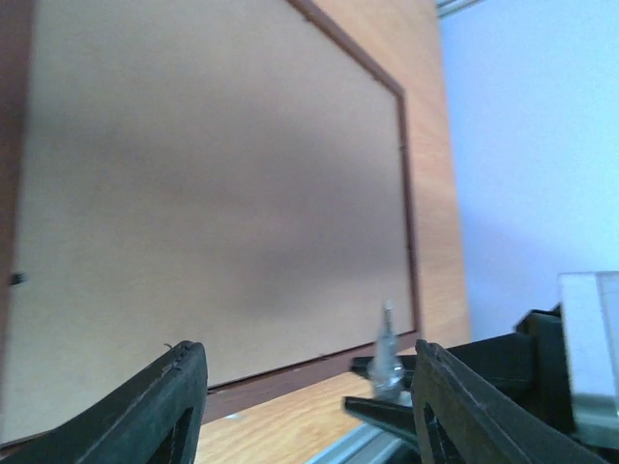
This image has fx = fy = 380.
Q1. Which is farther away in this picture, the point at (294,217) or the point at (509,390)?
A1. the point at (294,217)

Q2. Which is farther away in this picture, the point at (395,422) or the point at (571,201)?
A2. the point at (571,201)

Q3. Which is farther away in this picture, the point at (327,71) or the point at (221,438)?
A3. the point at (327,71)

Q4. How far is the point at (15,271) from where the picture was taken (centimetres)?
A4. 15.4 cm

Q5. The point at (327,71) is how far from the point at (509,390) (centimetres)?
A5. 32.7 cm

